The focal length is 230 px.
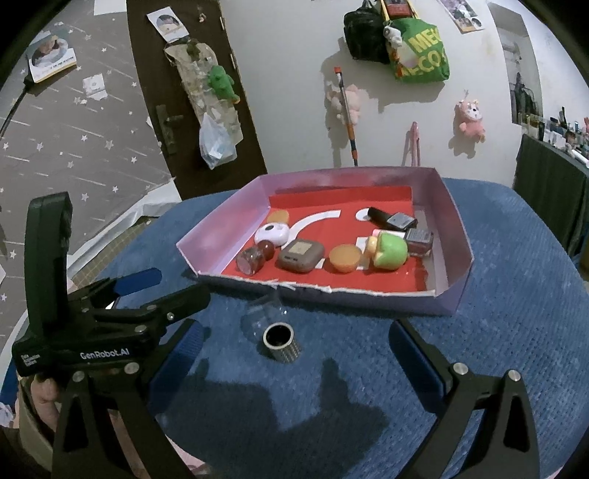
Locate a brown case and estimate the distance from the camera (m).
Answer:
[300, 255], 0.262 m

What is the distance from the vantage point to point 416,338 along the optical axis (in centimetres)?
8.4

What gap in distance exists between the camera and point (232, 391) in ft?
0.55

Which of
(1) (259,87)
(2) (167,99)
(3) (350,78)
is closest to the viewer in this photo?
(2) (167,99)

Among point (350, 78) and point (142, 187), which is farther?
point (350, 78)

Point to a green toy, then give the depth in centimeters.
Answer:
(390, 251), 21.6 centimeters

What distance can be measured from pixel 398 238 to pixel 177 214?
581mm

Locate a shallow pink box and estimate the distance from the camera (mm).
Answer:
(221, 217), 330 mm

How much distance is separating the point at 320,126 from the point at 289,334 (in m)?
1.41

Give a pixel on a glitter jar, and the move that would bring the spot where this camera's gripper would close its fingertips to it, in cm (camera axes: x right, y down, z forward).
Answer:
[252,259], offset (-5.2, -3.3, 14.1)

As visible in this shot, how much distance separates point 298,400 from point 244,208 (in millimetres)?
311

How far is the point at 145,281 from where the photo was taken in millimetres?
199

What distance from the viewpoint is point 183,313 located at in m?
0.13

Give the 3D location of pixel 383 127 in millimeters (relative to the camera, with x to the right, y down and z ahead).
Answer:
(525, -761, 1112)

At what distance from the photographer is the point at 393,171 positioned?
30.8cm

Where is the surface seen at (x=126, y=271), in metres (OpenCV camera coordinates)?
(-0.375, 0.033, 0.400)

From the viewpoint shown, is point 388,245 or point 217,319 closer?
point 388,245

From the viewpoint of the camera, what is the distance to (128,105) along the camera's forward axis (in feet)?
1.80

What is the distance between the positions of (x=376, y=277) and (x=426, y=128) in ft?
4.19

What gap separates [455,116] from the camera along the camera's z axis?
0.86m

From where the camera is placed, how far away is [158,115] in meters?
0.74
